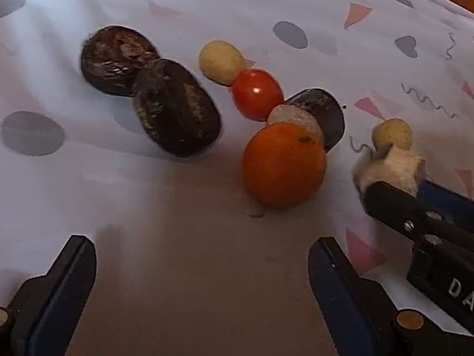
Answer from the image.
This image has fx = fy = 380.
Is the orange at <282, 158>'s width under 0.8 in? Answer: No.
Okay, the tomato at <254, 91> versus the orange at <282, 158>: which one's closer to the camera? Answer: orange
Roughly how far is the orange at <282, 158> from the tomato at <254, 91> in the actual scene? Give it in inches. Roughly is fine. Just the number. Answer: 2
